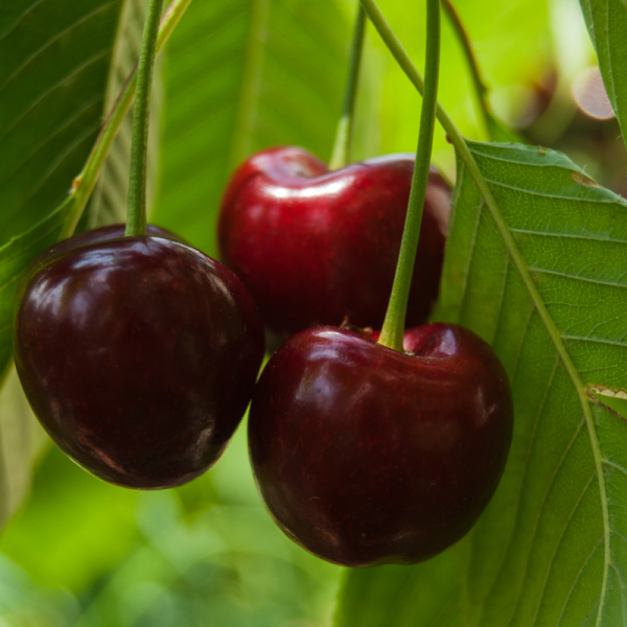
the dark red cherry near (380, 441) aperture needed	1.0 in
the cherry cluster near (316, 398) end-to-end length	1.8 in
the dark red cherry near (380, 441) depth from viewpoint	4.1 in
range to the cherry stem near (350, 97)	5.7 in
